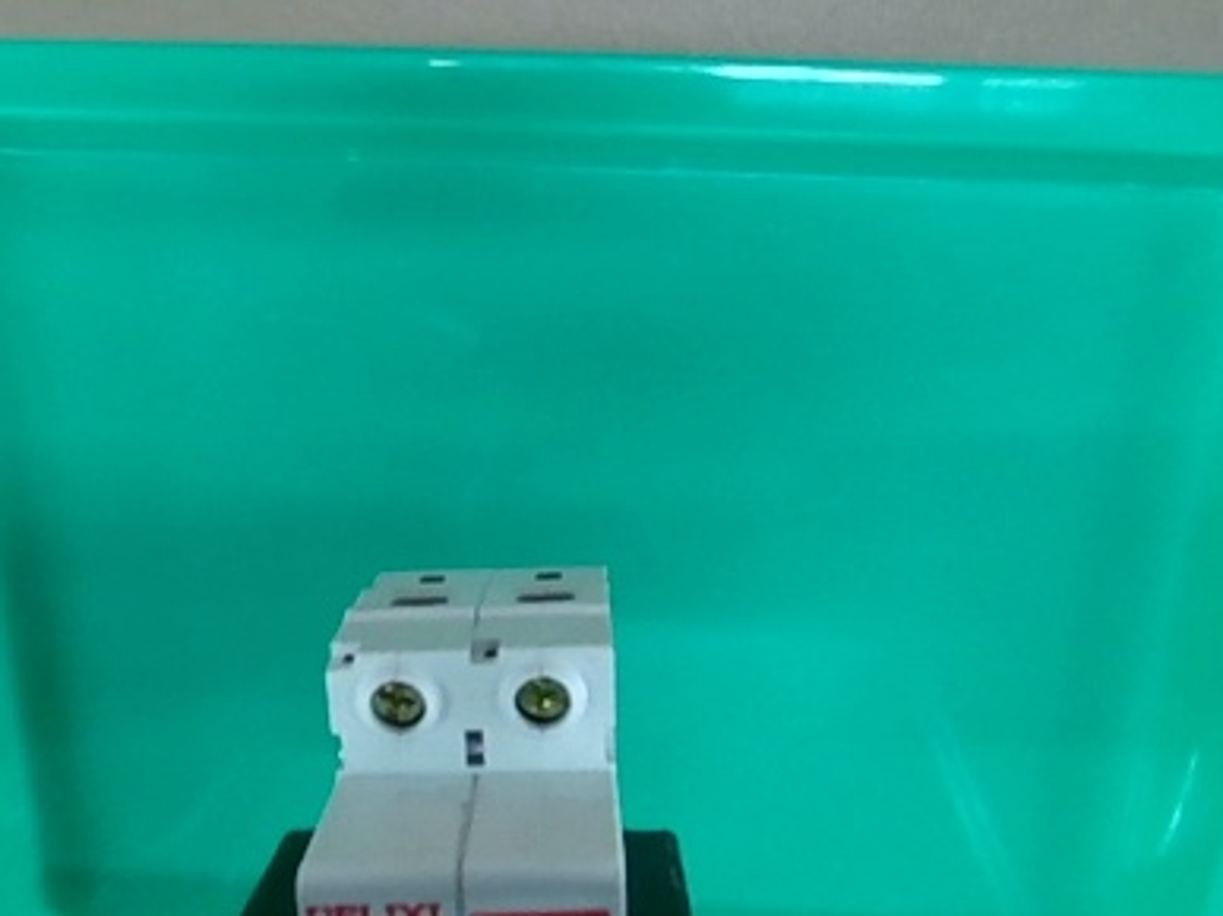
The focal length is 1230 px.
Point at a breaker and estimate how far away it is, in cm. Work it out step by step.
Position in the image: (462, 879)
Endpoints: (297, 888), (623, 874)
Size in pixels = √((623 - 297)² + (888 - 874)²) = 326 px
Physical size ≈ 3.6 cm
Distance from the camera = focal length · physical size / size in pixels = 1230 · 3.6 / 326 = 13.6 cm
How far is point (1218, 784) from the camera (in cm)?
27.6
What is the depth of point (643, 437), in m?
0.279
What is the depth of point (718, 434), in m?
0.278
